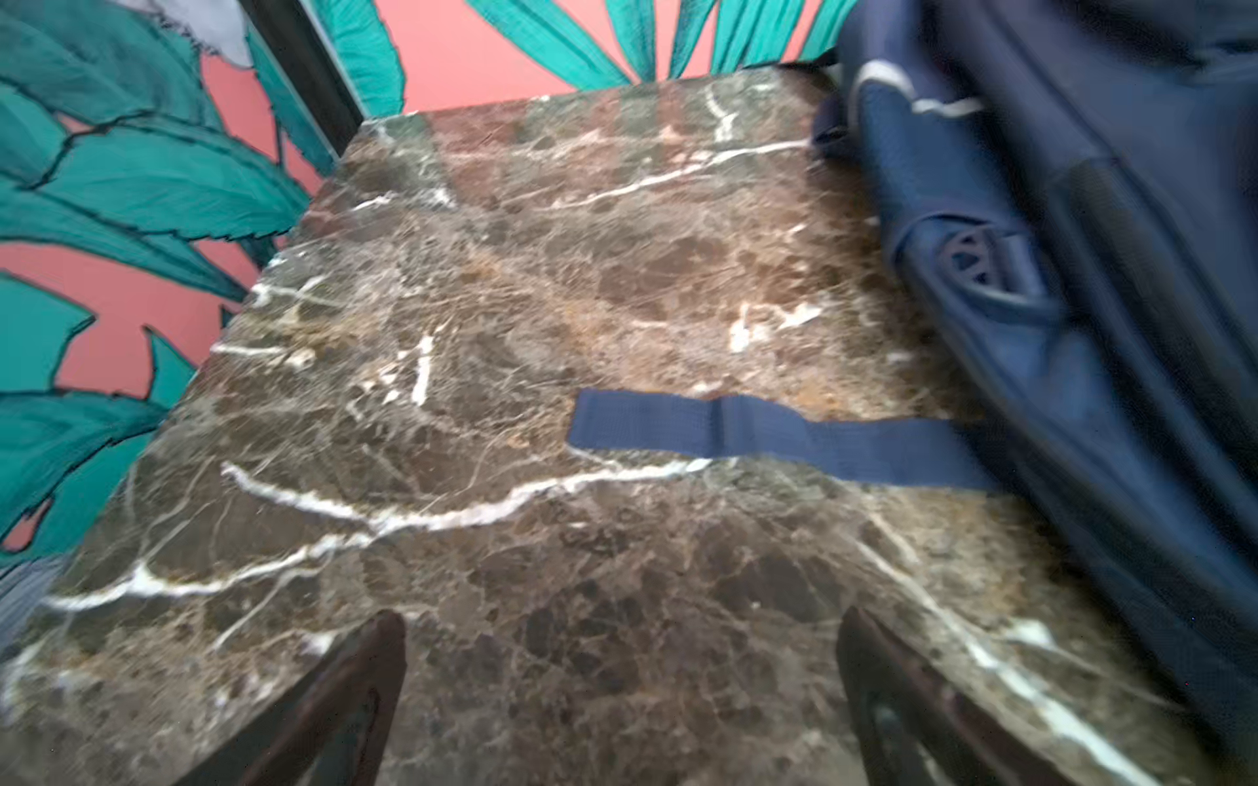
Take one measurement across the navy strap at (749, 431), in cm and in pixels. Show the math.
True size ≈ 14.8 cm
Edge pixels: (574, 411), (978, 459)
Size in pixels = √((978 - 574)² + (459 - 411)²) = 407 px
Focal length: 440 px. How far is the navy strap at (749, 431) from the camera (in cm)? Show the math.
Depth = focal length × true size / size in pixels = 440 × 14.8 / 407 = 16.0 cm
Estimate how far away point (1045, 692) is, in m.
0.118
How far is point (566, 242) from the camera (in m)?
0.248
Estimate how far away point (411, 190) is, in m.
0.299
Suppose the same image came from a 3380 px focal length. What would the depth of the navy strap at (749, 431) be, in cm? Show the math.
Depth = focal length × true size / size in pixels = 3380 × 14.8 / 407 = 122.9 cm
